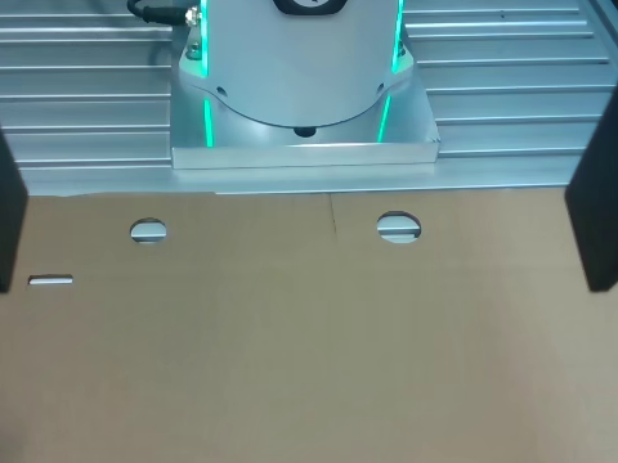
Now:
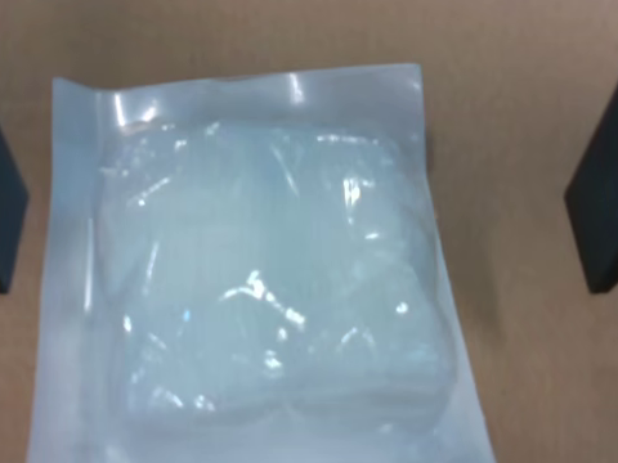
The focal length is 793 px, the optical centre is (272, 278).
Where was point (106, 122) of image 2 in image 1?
out of view
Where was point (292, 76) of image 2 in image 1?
out of view
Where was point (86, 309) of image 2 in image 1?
out of view
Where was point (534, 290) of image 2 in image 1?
out of view
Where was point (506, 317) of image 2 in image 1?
out of view
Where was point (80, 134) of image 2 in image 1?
out of view
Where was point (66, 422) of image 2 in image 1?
out of view
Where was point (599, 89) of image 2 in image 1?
out of view
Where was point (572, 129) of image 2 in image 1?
out of view
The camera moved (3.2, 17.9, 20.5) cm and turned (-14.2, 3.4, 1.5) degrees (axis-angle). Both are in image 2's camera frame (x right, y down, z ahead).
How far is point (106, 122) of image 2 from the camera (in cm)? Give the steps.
In image 1: out of view, so can't triangulate
Depth: about 15.0 cm
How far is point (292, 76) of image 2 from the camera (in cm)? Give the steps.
In image 1: out of view, so can't triangulate
Depth: about 15.4 cm
